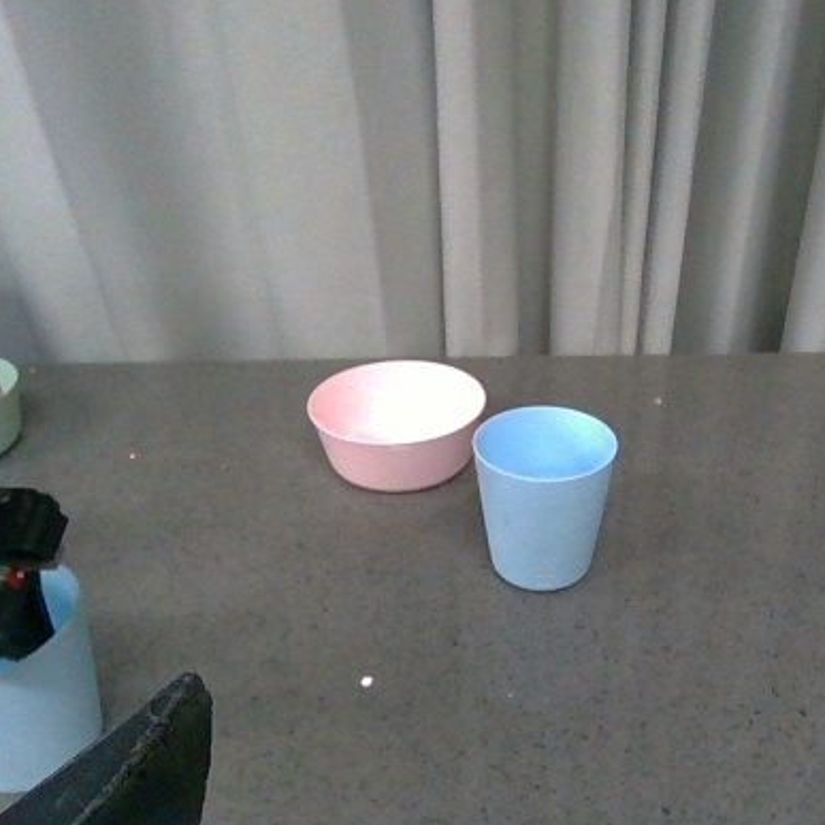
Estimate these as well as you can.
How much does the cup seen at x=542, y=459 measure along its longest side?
4.2 inches
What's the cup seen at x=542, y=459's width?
2.6 inches
